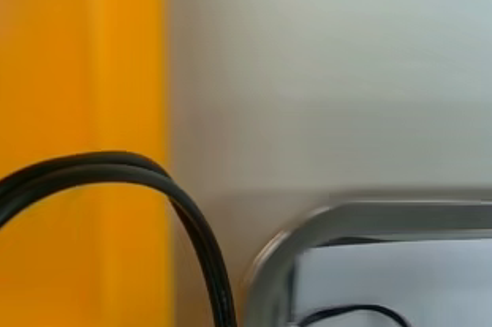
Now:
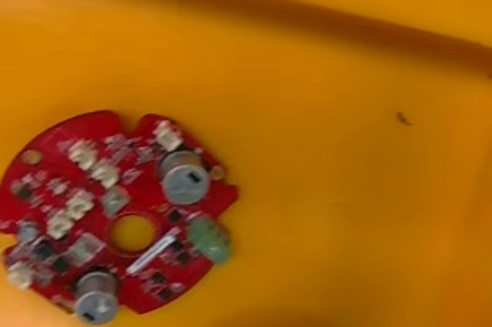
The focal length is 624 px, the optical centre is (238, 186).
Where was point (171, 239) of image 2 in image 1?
out of view
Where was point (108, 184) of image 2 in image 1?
out of view
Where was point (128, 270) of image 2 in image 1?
out of view
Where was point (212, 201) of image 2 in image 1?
out of view
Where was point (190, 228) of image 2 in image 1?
out of view
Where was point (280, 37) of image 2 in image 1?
out of view
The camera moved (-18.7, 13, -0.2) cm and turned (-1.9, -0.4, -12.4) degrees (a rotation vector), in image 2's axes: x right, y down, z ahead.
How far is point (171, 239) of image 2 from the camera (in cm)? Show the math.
Match in image 1: out of view, so can't triangulate
Estimated depth: about 25.4 cm
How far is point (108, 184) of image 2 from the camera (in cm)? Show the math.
Match in image 1: out of view, so can't triangulate
Estimated depth: about 23.1 cm
